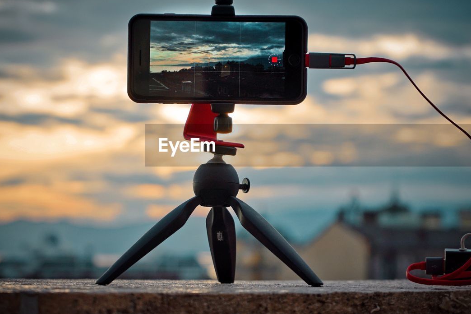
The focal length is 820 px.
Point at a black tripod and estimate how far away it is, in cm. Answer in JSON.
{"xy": [219, 199], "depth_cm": 66.1}
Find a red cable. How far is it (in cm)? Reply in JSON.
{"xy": [460, 271], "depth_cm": 63.2}
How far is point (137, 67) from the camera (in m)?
0.65
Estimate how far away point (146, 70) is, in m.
0.65
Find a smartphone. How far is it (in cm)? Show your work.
Location: (217, 59)
Edges: (127, 55), (304, 61)
Apparent span = √((304 − 127)² + (61 − 55)²) = 177 px
Physical span ≈ 13.9 cm
Distance = focal length × physical span ÷ apparent span = 820 × 13.9 ÷ 177 = 64.4 cm
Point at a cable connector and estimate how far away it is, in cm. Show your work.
Location: (330, 61)
Edges: (305, 60), (355, 61)
Apparent span = √((355 − 305)² + (61 − 60)²) = 50 px
Physical span ≈ 3.9 cm
Distance = focal length × physical span ÷ apparent span = 820 × 3.9 ÷ 50 = 64.0 cm
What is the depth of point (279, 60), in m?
0.65
